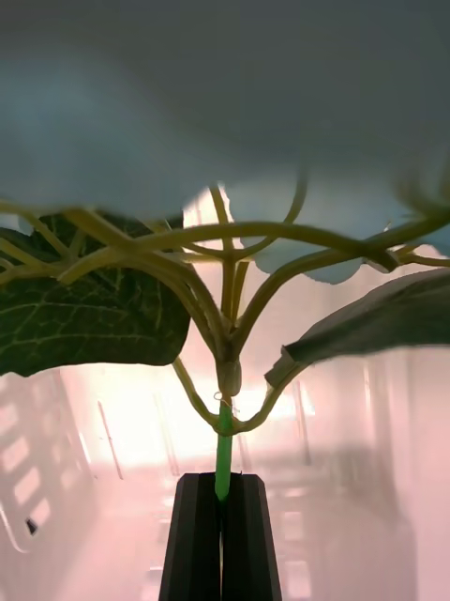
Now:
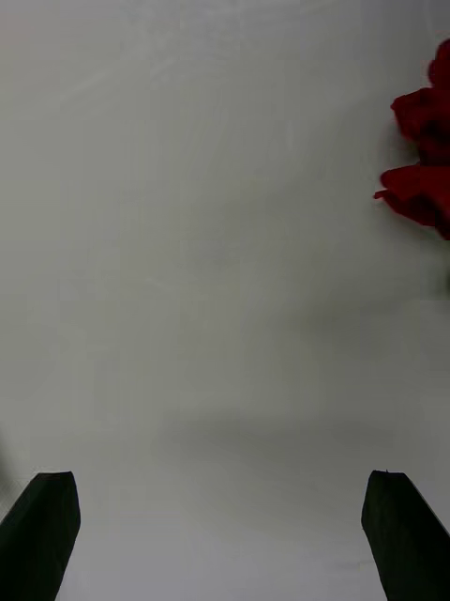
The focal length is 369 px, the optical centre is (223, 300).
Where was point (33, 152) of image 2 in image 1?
out of view
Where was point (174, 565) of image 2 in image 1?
out of view
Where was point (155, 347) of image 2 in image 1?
out of view
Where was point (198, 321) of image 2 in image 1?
out of view
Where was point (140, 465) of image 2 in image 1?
out of view
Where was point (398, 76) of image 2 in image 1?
out of view
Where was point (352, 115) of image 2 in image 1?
out of view
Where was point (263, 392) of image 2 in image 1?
out of view
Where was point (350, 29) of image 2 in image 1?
out of view
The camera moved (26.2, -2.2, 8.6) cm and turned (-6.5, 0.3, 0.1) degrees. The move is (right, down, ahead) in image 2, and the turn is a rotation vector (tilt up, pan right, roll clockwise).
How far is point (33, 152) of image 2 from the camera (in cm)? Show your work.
Match in image 1: out of view, so can't triangulate
Depth by eye ≈ 14.9 cm
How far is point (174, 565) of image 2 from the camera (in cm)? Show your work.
Match in image 1: out of view, so can't triangulate
Depth by eye ≈ 23.1 cm
